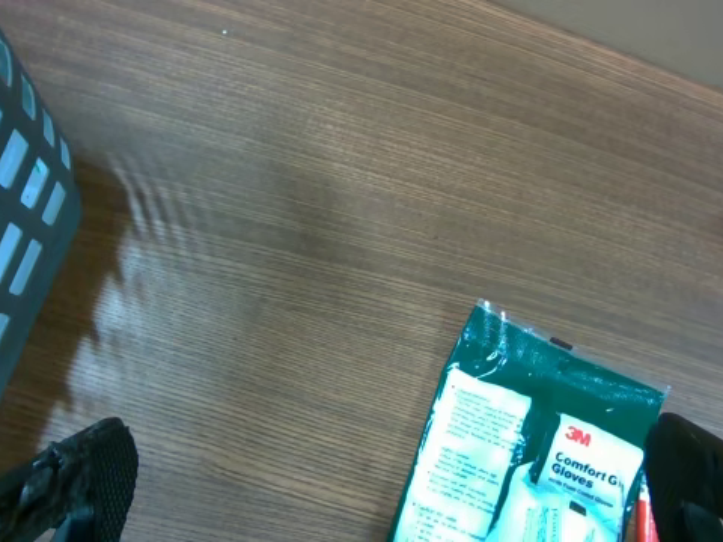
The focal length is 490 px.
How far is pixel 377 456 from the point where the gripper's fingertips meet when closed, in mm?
202

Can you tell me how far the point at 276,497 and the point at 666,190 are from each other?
1.138 ft

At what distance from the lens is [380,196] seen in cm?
33.0

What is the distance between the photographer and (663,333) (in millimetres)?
325

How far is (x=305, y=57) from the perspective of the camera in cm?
35.4

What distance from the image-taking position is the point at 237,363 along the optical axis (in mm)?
290

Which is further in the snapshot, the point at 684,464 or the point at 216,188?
the point at 216,188

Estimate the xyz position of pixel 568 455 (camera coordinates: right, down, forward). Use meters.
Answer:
(0.122, 0.109, 0.279)

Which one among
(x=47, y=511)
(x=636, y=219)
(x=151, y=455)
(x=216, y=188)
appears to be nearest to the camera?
(x=47, y=511)

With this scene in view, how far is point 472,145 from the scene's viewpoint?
1.146ft

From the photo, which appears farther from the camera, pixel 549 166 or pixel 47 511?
pixel 549 166

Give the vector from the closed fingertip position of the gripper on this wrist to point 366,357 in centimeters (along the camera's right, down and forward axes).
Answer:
(-0.1, 1.9, 20.4)

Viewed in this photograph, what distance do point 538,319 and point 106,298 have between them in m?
0.267

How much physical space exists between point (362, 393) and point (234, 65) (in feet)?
0.789

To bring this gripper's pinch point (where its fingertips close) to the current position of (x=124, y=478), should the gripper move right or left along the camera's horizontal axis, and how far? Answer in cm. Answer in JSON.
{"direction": "left", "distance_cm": 4.9}

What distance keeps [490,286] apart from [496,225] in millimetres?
45

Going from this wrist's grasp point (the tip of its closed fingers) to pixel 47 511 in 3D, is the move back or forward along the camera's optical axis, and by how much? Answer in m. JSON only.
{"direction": "back", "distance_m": 0.023}

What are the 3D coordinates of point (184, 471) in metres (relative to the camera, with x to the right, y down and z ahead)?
(-0.096, 0.109, 0.270)

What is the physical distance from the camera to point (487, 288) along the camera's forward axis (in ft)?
1.050

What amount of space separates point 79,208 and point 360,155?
17.5cm

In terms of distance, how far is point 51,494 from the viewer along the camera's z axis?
7.3cm

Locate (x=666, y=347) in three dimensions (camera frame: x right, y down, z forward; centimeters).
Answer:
(21.0, 5.2, 32.2)

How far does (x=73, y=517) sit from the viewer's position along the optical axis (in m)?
0.080

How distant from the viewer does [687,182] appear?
0.361m

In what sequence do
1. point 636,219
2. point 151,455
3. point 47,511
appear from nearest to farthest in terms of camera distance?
point 47,511 < point 151,455 < point 636,219

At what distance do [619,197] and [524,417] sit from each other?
183 mm

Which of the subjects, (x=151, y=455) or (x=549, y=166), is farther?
(x=549, y=166)
